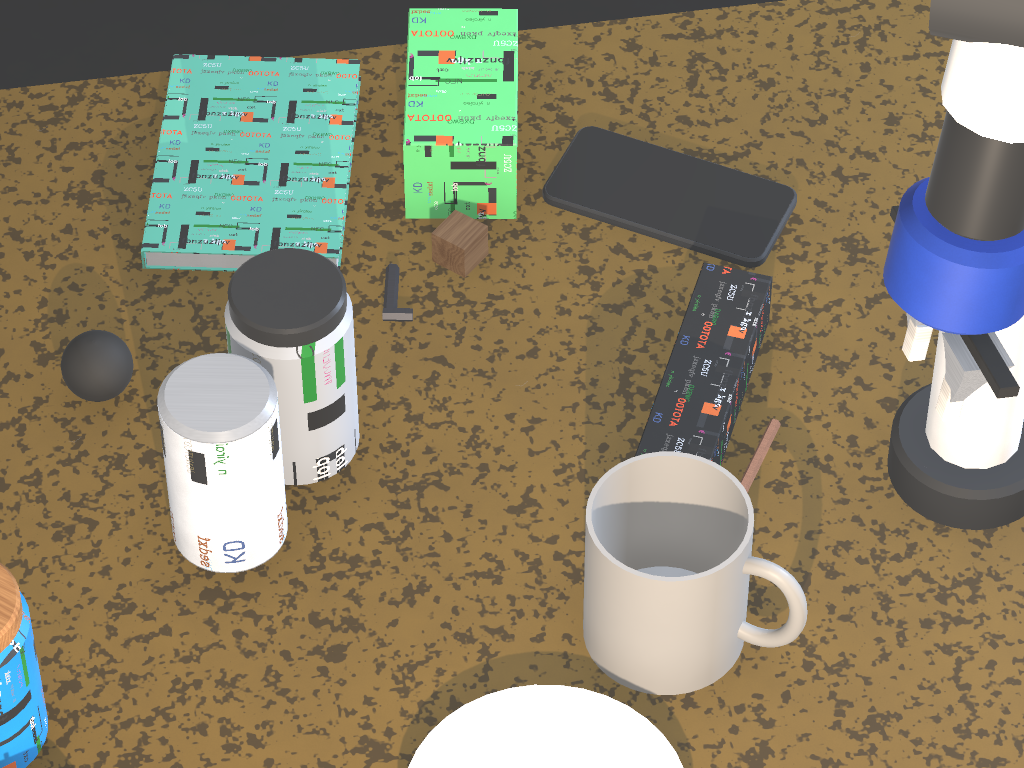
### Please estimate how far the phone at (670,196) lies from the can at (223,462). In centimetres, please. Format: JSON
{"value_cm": 40}

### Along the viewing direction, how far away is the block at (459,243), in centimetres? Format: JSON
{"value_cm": 208}

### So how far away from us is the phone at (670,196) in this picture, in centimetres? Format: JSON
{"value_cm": 213}

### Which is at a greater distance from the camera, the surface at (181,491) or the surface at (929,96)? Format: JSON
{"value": "surface at (929,96)"}

